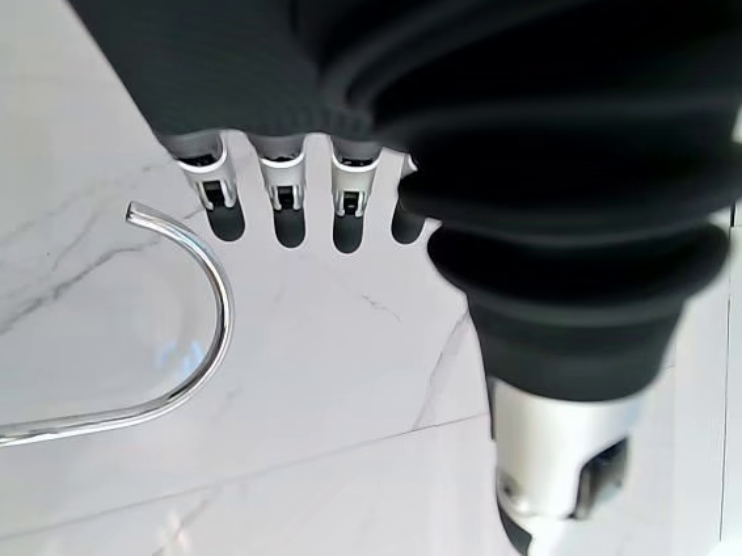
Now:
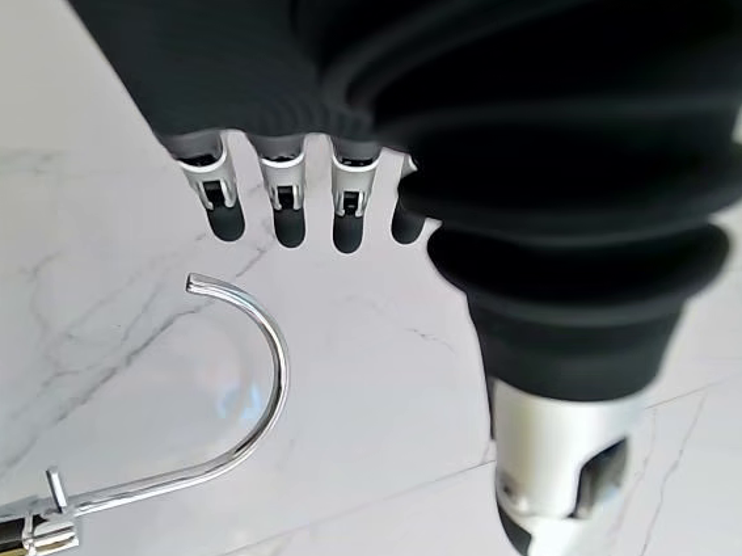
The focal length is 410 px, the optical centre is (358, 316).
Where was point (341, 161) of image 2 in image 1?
on the gripper
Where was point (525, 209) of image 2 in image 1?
on the gripper
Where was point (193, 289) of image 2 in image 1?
[134, 219]
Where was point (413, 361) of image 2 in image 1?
[362, 327]
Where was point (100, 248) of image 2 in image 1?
[31, 165]
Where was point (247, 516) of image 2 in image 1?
[176, 464]
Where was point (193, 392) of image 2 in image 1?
[127, 334]
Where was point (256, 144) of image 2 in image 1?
on the gripper
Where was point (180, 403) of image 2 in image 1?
[112, 343]
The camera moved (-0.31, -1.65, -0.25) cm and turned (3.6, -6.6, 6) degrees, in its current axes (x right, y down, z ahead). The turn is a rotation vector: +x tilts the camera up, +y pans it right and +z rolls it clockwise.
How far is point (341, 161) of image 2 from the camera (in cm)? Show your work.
Same point in image 1: it moves with the camera, so can't triangulate
Depth ≈ 11.6 cm
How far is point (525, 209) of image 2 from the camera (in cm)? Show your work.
Same point in image 1: it moves with the camera, so can't triangulate
Depth ≈ 5.3 cm
